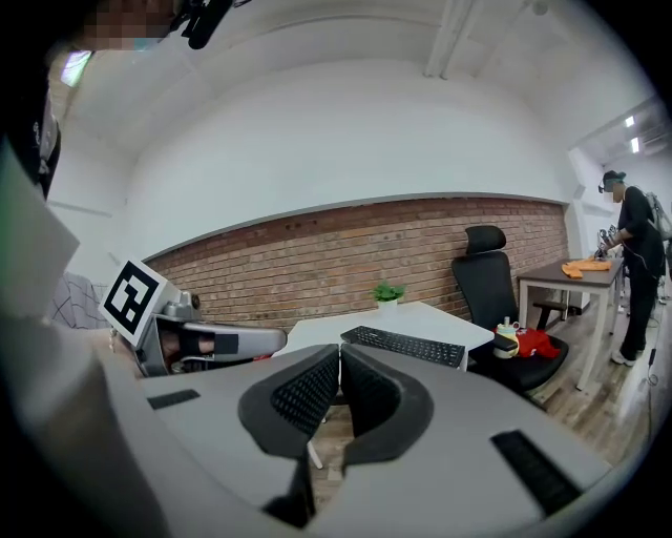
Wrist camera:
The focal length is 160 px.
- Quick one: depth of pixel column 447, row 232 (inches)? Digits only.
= 38.5
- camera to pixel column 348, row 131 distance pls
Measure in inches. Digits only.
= 34.5
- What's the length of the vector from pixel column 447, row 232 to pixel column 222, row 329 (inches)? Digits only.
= 49.4
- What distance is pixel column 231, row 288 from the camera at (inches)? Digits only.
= 42.1
